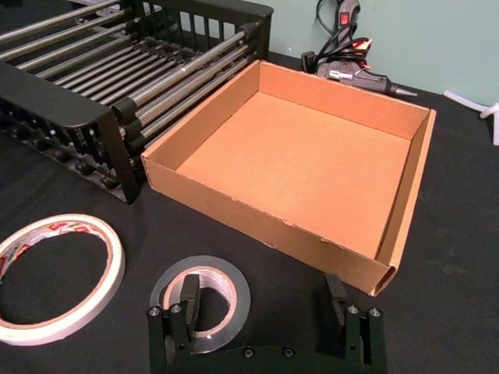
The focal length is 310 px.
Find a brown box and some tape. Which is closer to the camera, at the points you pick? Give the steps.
Brown box: pixel (307, 163), depth ≈ 29.8 cm
Tape: pixel (47, 331), depth ≈ 17.5 cm
Compare the depths: 17.5 < 29.8
Answer: tape
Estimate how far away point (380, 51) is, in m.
0.397
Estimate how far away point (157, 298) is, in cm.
19.6
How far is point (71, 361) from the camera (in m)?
0.177
